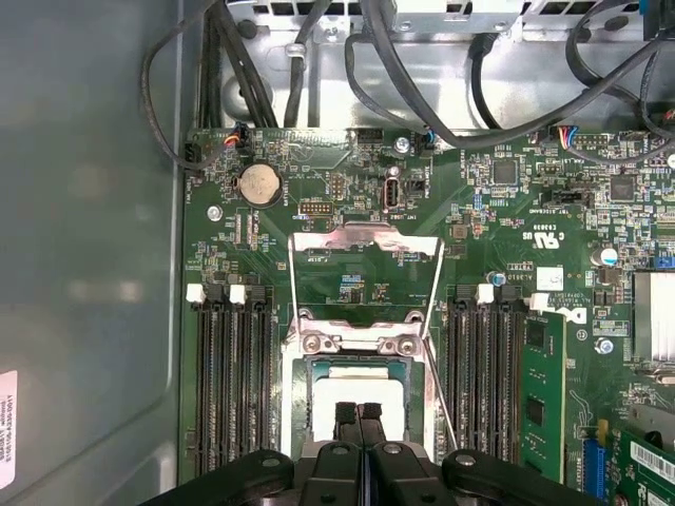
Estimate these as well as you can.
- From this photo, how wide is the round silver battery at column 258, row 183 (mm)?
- About 21 mm
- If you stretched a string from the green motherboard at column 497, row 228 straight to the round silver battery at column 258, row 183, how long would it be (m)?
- About 0.121 m
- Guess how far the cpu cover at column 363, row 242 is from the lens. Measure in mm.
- About 206 mm
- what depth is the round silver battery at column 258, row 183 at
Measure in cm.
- About 20.8 cm
